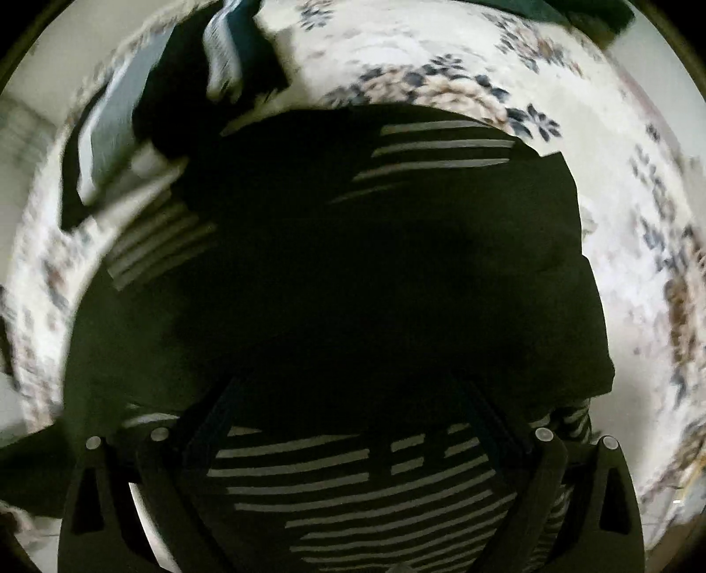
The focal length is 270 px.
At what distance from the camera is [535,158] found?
0.161 metres

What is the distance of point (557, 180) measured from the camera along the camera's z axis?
0.510 feet
